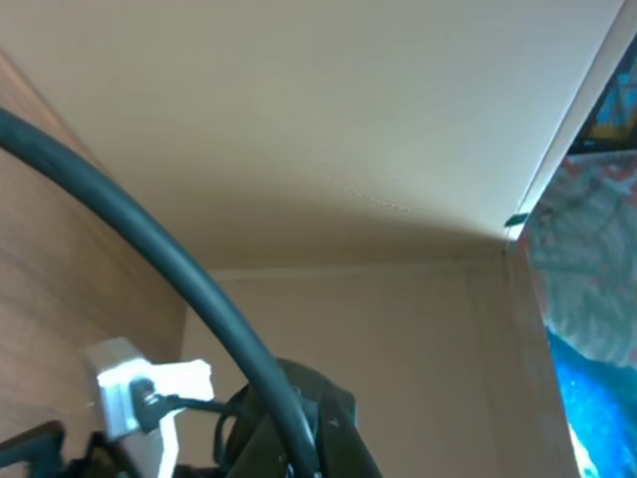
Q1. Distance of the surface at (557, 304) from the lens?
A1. 2.554 metres

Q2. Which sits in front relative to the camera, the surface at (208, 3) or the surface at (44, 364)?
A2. the surface at (208, 3)

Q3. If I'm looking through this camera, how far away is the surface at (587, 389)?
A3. 2.307 metres

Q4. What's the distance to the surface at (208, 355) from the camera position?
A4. 1.070 metres

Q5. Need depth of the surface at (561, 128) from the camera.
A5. 0.769 metres

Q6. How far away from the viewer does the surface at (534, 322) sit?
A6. 1.016 metres

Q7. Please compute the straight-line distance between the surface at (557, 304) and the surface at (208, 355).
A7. 2.096 metres

